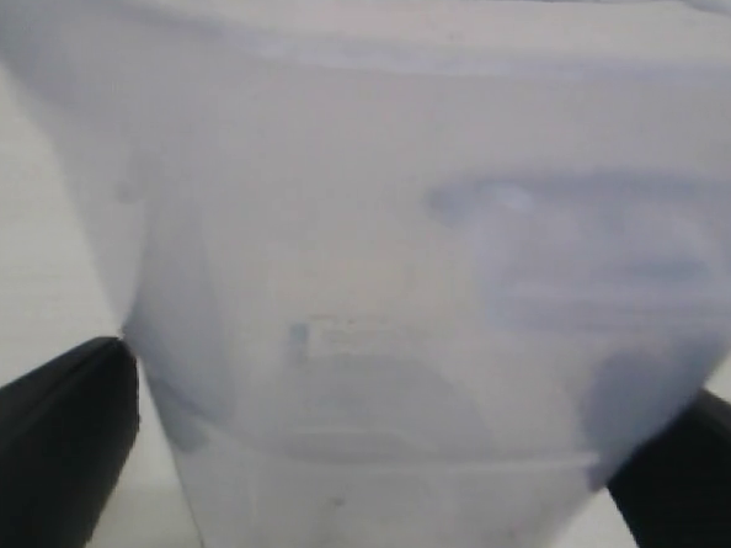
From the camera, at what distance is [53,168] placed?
27.6 centimetres

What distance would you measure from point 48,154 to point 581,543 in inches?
10.54

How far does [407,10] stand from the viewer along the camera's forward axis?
1.481 feet

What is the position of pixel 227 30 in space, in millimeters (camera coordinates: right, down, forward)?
(-93, -163, 404)

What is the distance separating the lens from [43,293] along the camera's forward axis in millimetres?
224

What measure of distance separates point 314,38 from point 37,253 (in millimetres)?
246

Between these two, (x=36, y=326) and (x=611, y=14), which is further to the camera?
(x=611, y=14)

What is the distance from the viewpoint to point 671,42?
1.497 feet

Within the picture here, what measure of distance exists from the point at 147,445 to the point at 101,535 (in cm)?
2.7

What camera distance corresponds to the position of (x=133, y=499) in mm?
175

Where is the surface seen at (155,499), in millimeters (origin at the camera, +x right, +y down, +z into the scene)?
(-59, 63, 175)

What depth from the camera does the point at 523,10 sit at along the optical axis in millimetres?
474

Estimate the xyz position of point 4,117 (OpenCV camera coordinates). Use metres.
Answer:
(-0.177, -0.077, 0.299)

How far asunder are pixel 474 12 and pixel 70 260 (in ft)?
1.17

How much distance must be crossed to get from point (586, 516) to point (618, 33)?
39.6 cm

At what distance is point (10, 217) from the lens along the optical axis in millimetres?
251

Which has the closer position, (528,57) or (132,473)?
(132,473)

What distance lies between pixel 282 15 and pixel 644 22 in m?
0.29

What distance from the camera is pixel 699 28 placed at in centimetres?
48.1

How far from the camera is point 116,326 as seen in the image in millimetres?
216
